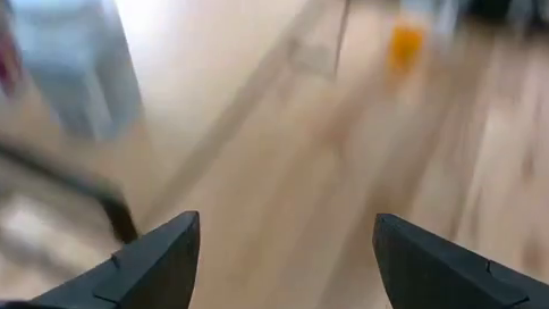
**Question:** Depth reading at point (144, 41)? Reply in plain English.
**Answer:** It's 0.303m away.

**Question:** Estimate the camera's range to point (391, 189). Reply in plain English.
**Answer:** Depth: 0.404m.

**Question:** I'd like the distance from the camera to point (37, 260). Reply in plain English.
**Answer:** It's roughly 0.328m from the lens.

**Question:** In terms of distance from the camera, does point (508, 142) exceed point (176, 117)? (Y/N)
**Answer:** Y

